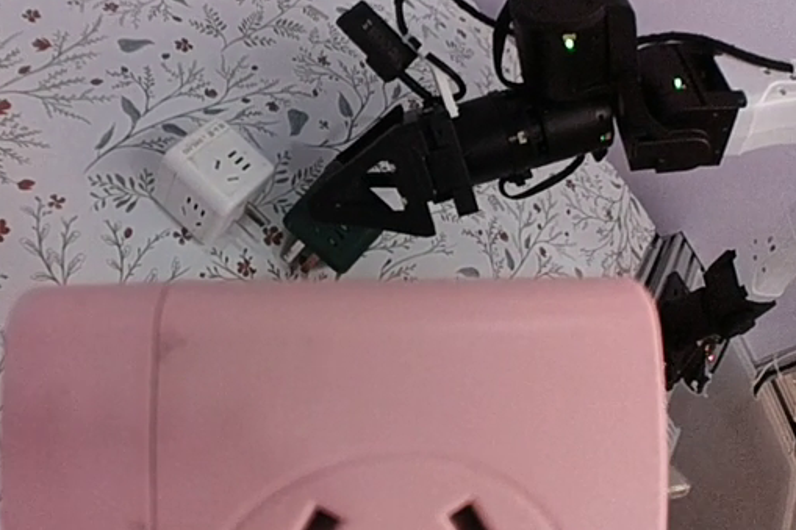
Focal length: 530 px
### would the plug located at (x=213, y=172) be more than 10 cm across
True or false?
False

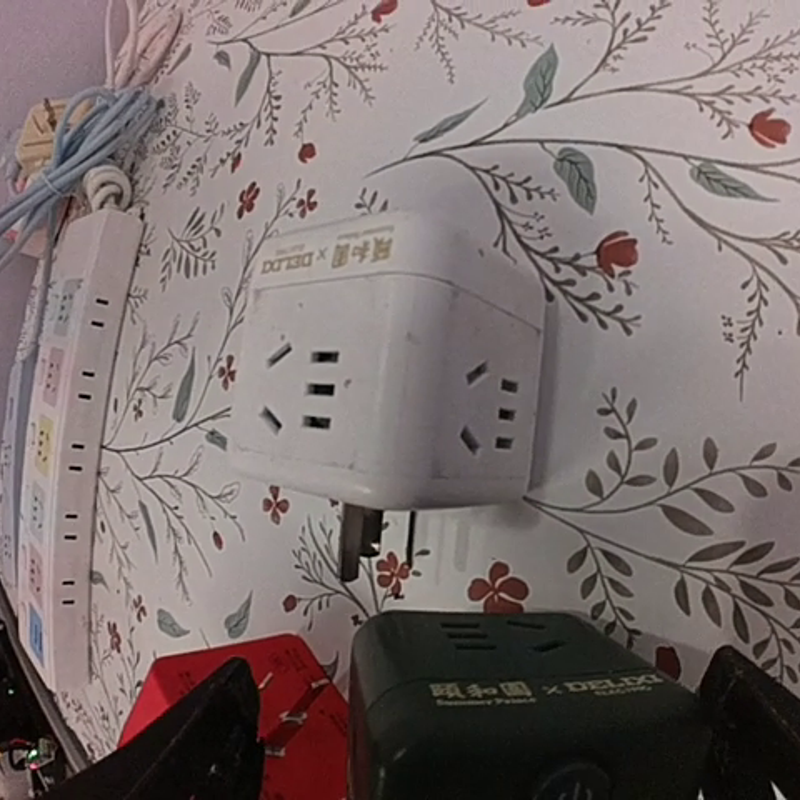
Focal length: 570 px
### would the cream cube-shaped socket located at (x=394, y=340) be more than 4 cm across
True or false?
True

